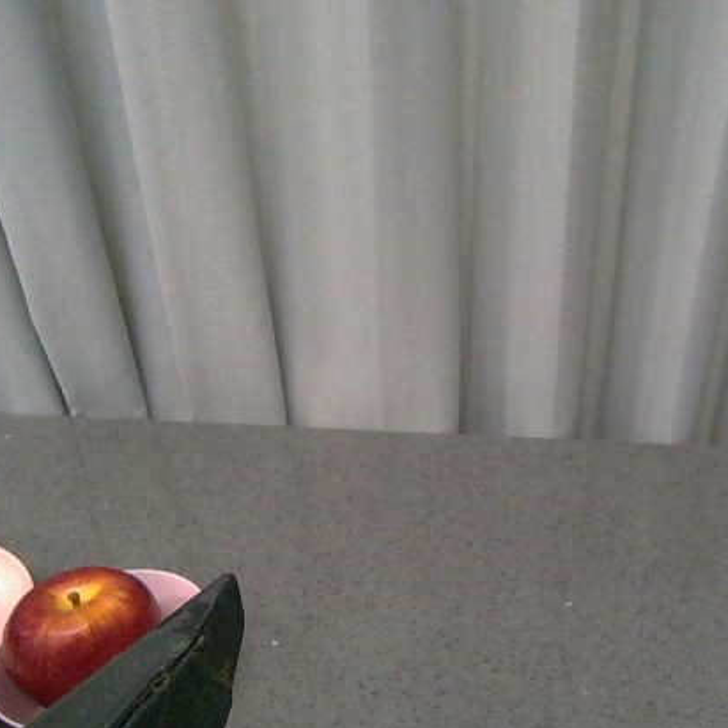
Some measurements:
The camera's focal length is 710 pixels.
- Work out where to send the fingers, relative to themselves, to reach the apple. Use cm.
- 21.6 cm left, 20.7 cm down, 20.0 cm forward
